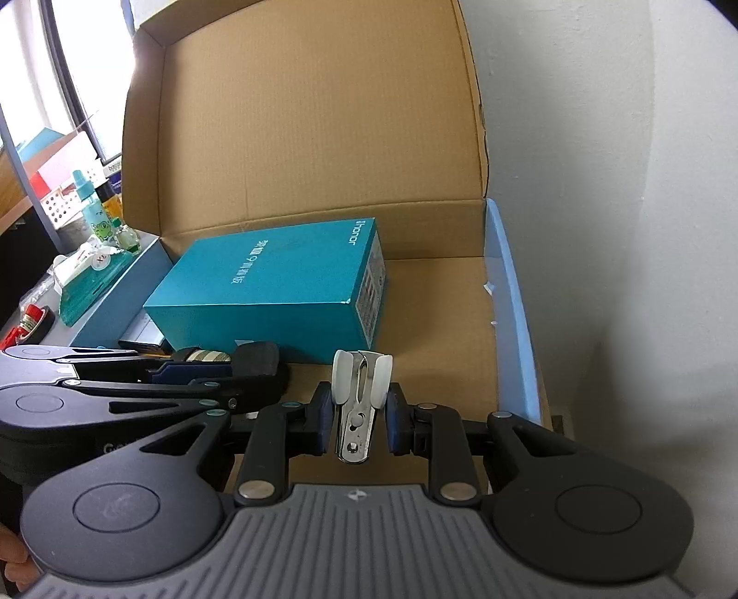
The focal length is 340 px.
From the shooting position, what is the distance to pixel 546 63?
0.757 feet

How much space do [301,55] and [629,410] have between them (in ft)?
1.851

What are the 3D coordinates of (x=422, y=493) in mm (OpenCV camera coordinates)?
(11, 34, 56)

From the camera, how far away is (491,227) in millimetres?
214

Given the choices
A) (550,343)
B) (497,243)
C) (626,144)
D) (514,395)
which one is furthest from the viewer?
(550,343)

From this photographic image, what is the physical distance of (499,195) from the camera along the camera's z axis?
1.122ft

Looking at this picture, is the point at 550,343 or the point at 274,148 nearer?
the point at 274,148

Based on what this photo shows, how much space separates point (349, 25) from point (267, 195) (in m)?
0.170

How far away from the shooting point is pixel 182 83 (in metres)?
0.267

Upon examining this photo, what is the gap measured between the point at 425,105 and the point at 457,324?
0.538ft

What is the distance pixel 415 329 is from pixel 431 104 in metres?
0.168

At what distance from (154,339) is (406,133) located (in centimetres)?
26.0

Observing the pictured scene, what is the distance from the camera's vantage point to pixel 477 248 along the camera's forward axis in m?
0.258

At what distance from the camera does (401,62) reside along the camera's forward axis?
218 mm

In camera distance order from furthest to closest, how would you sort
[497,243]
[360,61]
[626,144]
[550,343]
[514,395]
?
1. [550,343]
2. [626,144]
3. [360,61]
4. [497,243]
5. [514,395]

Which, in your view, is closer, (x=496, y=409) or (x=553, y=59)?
(x=496, y=409)

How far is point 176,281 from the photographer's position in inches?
8.93

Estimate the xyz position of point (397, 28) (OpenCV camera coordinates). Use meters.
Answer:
(0.028, -0.228, 0.210)

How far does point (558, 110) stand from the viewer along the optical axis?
0.853ft

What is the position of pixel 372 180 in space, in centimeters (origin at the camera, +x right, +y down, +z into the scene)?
(0.7, -9.7, 24.9)

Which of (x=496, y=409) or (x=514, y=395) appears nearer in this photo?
(x=514, y=395)

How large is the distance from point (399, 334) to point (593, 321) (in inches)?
15.09

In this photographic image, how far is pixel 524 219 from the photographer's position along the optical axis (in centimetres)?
35.4
